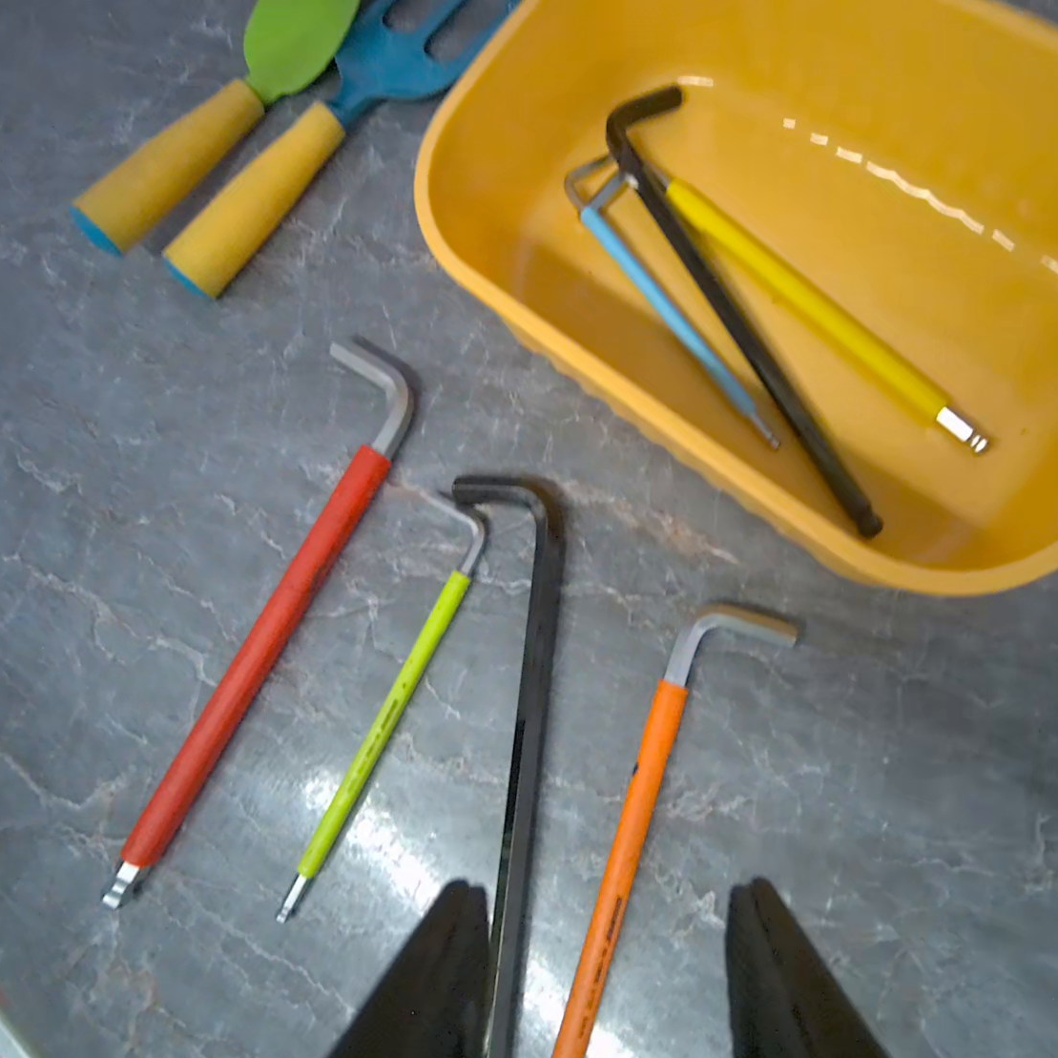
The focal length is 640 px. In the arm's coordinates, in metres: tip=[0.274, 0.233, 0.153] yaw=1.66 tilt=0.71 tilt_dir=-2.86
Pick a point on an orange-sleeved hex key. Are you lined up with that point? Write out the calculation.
Orange-sleeved hex key: pixel (771, 630)
Going straight down, the gripper lands at: (665, 807)
Error right in the image ~ 0.039 m
Error up in the image ~ 0.058 m
Image right, in the arm's axes = (cos(yaw), sin(yaw)) = (cos(1.66), sin(1.66)) = (-0.089, 0.996)
Image up, in the arm's axes = (-sin(yaw), cos(yaw)) = (-0.996, -0.089)
Move = error right * image right + error up * image up = 0.039 * (-0.089, 0.996) + 0.058 * (-0.996, -0.089) = (-0.061, 0.034) m
New position = tip + move = (0.274, 0.233) + (-0.061, 0.034) = (0.213, 0.267) m
Distance to move = sqrt((-0.061)**2 + 0.034**2) = 0.070 m
Lined up (within 0.02 m)? 0.070 >= 0.02, so no
